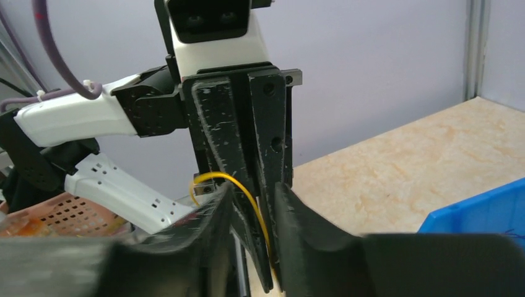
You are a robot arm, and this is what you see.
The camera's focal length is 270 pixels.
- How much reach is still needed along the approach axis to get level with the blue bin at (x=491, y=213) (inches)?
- 3.4 in along the approach axis.
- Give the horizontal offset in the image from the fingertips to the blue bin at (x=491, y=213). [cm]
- About 31.7 cm right, I think.
